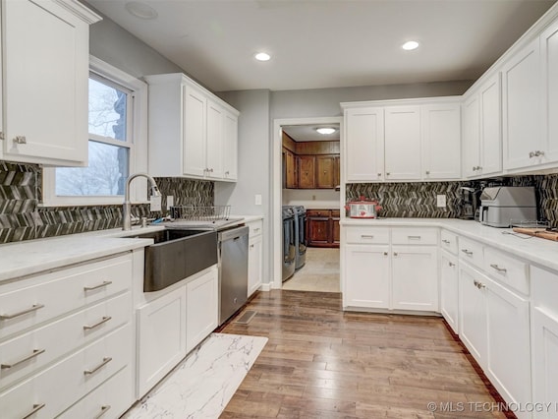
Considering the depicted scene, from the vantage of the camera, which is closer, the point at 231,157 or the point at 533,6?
the point at 533,6

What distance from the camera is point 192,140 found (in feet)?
9.64

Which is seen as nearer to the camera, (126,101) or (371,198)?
(126,101)

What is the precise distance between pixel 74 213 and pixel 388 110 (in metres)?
2.98

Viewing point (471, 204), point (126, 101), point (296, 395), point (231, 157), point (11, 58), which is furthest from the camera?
point (231, 157)

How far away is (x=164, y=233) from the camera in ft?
8.42

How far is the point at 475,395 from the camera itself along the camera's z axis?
1.75 metres

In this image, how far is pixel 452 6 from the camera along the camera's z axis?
2.15 m

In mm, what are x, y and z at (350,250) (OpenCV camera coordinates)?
(713, 406, 3112)

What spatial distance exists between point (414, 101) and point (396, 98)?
375 mm

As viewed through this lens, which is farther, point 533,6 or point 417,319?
point 417,319

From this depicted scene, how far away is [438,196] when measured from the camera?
356 centimetres

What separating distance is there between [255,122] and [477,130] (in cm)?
242

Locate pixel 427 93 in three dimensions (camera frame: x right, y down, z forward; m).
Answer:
(1.70, -1.32, 3.53)

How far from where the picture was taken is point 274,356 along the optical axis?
2.27 meters

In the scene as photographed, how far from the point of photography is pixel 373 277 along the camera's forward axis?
3.07 metres

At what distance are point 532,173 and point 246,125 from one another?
117 inches

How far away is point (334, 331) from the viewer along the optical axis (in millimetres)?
2673

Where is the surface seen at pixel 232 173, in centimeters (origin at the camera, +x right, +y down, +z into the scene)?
(-55, -43, 381)

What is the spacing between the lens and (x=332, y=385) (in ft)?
6.24

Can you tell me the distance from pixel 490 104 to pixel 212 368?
2915 millimetres

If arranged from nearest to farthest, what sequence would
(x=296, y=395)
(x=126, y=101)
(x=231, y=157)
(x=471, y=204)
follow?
(x=296, y=395)
(x=126, y=101)
(x=471, y=204)
(x=231, y=157)

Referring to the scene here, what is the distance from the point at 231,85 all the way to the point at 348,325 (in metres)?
2.96
